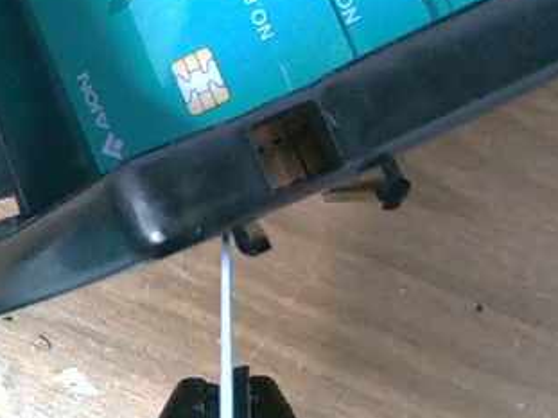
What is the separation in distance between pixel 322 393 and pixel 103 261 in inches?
3.30

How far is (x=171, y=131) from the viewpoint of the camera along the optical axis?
0.424ft

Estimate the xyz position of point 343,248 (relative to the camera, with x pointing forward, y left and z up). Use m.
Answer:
(0.145, -0.013, -0.008)

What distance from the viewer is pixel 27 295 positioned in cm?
8.8

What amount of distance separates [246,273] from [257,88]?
0.038 meters

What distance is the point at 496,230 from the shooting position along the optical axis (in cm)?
14.6

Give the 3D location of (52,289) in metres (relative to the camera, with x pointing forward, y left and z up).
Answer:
(0.083, 0.027, -0.010)

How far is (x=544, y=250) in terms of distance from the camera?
0.146 m

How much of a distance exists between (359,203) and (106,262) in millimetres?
81

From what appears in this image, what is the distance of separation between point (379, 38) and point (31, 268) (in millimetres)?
74

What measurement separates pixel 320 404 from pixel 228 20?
3.06 inches

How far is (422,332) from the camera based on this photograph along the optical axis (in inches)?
5.71

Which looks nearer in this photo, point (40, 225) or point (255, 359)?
point (40, 225)

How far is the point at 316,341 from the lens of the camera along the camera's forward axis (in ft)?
0.473

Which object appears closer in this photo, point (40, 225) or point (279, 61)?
point (40, 225)

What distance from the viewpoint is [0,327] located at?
14.1 centimetres

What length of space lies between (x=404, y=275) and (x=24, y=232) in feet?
0.276

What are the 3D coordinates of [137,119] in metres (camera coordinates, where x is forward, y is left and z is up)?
(0.129, 0.027, 0.017)

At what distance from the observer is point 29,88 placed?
0.115m

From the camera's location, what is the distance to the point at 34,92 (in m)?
0.117

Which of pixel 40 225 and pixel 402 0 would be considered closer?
pixel 40 225
